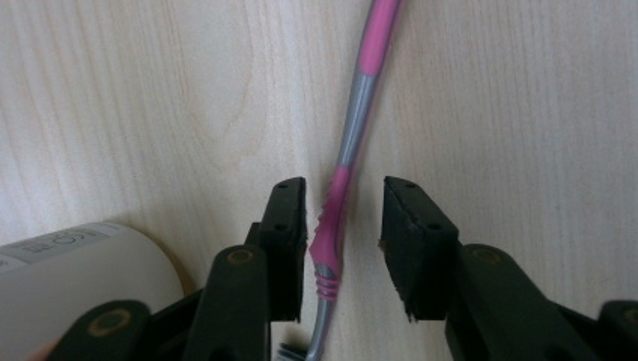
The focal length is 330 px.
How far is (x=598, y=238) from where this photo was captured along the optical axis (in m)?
0.110

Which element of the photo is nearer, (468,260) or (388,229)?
(468,260)

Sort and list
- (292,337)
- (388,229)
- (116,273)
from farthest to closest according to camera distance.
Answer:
(292,337) > (116,273) > (388,229)

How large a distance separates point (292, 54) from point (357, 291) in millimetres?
93

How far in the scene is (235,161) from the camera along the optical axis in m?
0.129

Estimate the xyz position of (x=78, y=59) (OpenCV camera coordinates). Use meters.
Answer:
(-0.100, -0.051, 0.135)

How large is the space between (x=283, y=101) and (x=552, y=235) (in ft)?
0.351

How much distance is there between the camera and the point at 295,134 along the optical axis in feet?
0.404

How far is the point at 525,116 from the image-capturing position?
0.357 feet

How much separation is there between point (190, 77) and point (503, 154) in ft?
0.391

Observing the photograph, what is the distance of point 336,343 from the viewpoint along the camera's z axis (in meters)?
0.133

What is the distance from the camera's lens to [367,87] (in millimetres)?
112

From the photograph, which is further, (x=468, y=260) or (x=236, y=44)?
(x=236, y=44)

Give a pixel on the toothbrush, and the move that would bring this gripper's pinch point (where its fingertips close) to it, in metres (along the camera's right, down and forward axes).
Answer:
(348, 161), offset (0.000, -0.013, 0.005)

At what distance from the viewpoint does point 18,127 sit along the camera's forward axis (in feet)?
0.479

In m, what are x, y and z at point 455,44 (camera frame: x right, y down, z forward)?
(0.046, -0.046, 0.109)

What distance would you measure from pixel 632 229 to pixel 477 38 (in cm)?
8.2

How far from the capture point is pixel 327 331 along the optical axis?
13.3 cm
